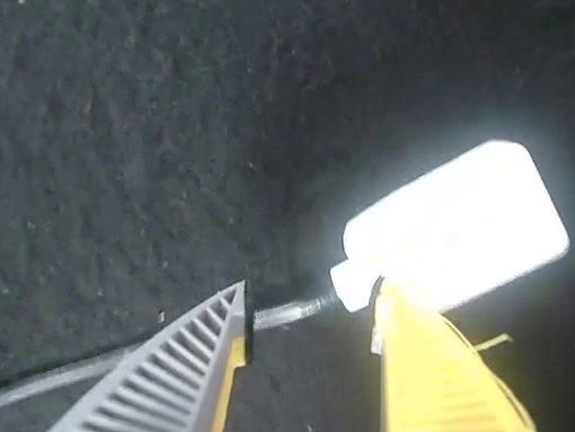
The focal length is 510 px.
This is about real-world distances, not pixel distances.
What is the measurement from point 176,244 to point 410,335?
77 mm

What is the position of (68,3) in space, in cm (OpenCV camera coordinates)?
(-6.0, -5.8, 14.3)

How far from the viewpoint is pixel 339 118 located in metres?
0.14

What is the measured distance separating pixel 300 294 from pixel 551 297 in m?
0.07

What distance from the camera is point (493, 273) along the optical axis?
0.431 feet

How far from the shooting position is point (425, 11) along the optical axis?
0.453 ft

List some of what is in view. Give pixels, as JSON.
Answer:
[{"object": "thin cord", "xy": [90, 368]}]

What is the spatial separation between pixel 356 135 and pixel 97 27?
0.253 ft

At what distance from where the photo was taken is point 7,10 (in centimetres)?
14.4

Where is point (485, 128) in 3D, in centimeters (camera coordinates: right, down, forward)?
(5.5, -2.4, 14.2)

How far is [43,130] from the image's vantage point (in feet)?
0.49

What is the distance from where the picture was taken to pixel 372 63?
0.14 metres

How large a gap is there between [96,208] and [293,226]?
2.27 inches

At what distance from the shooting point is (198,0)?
0.462 ft

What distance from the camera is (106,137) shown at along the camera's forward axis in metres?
0.15

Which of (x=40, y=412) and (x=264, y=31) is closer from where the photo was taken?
(x=264, y=31)

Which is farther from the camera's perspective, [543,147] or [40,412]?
[40,412]
